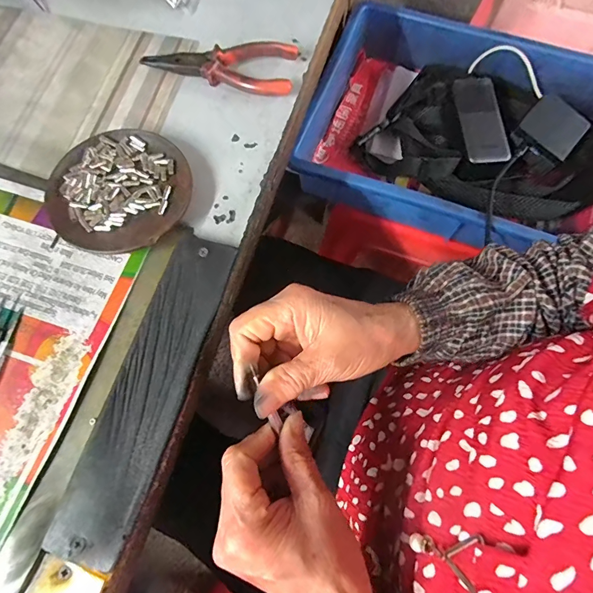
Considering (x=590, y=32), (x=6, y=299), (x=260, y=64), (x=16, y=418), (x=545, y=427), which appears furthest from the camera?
(x=590, y=32)

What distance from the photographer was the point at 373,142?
52.9 cm

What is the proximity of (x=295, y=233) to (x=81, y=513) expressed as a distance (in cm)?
83.5

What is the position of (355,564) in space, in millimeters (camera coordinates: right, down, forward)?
(33, 148, 204)

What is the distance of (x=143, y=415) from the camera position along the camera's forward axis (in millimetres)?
255

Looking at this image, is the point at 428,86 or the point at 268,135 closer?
the point at 268,135

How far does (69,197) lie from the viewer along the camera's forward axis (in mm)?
300

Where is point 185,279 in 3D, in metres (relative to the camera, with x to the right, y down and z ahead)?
(-0.085, -0.013, 0.283)

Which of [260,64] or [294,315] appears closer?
[294,315]

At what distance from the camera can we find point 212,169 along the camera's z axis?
32.7 cm

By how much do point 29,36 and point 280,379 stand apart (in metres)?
0.44

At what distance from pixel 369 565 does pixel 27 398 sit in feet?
0.91

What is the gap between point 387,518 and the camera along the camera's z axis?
282 millimetres

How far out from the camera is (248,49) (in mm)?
351

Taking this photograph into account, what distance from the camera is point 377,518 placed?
28.7cm

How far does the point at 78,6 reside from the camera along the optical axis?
0.39 metres

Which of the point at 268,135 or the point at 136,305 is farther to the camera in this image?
the point at 268,135

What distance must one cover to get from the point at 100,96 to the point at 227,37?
0.464ft

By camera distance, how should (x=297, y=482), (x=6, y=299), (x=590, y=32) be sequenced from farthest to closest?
1. (x=590, y=32)
2. (x=6, y=299)
3. (x=297, y=482)

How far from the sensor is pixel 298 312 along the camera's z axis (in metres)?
0.23

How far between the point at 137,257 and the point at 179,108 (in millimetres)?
156

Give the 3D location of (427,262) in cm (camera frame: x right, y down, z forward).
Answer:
(19.1, -4.9, 53.8)

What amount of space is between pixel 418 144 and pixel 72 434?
50.1 centimetres
